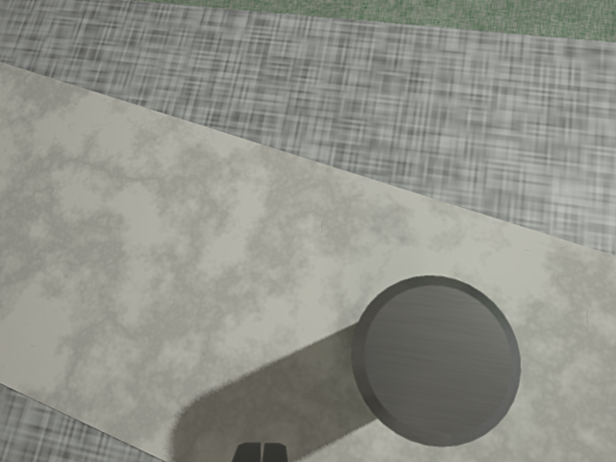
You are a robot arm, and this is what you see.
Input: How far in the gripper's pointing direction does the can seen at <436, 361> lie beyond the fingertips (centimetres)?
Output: ~2.2 centimetres
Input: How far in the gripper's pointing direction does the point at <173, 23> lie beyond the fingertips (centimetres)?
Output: ~27.7 centimetres
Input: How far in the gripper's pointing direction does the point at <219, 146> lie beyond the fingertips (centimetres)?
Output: ~21.8 centimetres
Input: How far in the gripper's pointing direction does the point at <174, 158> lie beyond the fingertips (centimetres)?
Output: ~21.7 centimetres
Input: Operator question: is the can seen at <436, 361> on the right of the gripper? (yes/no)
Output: yes
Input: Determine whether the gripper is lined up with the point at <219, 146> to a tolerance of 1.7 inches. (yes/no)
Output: no
